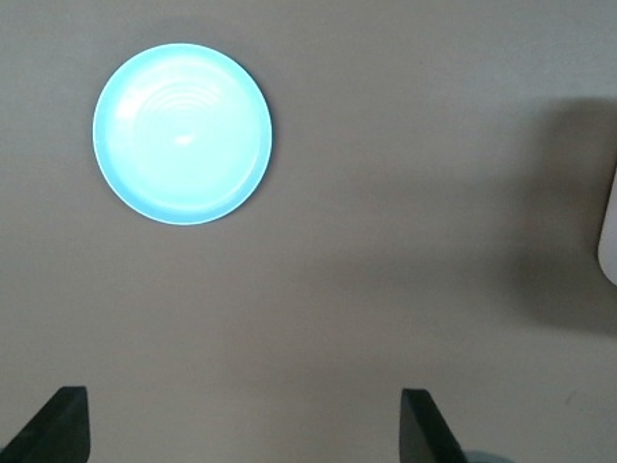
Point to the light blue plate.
(183, 131)
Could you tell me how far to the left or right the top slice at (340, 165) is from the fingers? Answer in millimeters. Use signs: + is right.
not in this picture
